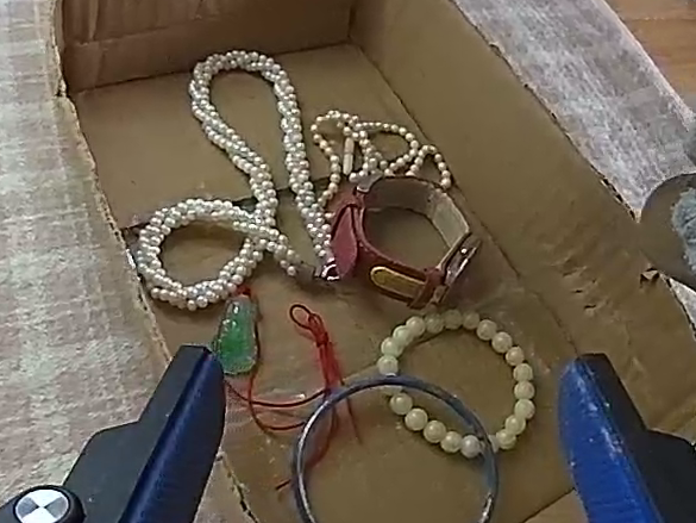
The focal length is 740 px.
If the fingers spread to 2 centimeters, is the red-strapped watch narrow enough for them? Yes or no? no
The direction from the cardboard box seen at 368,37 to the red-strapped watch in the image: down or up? down
